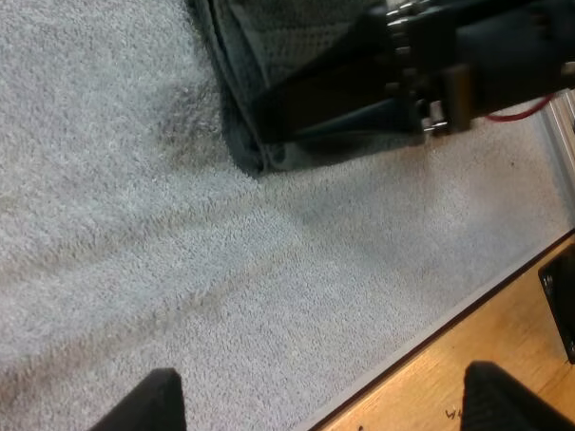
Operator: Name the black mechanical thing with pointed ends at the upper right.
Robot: A robot gripper
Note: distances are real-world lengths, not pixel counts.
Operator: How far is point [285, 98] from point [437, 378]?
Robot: 0.237 meters
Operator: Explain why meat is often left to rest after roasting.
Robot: Resting lets the juices settle back through the meat, so less runs out when it is carved.
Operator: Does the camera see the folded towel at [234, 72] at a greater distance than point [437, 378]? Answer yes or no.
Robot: No
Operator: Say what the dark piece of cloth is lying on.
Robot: Grey fabric
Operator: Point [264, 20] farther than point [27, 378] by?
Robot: 0.093 meters
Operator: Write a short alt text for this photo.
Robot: A black robot gripper reaches over a dark cloth lying on a grey fabric surface.
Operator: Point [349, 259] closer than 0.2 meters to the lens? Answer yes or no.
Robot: No
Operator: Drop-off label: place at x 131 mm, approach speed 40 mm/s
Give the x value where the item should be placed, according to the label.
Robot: 131 mm
